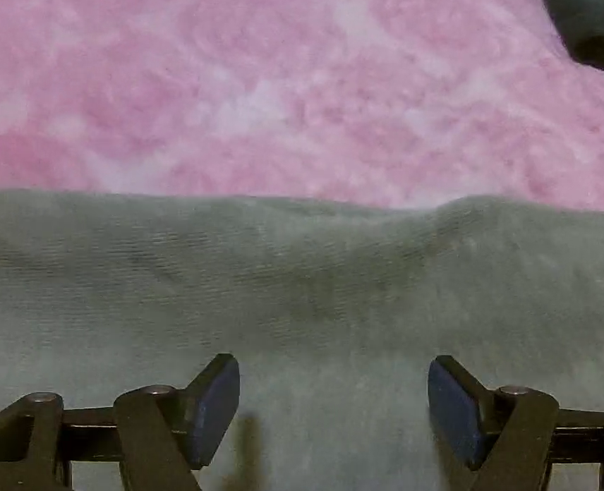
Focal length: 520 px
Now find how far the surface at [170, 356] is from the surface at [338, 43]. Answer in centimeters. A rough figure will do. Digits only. 26
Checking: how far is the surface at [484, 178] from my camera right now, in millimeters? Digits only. 281
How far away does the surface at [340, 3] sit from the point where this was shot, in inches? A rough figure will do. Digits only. 15
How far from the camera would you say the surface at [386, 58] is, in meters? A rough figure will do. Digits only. 0.35
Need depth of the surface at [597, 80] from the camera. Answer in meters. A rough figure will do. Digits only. 0.37
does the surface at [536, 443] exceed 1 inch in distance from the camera yep
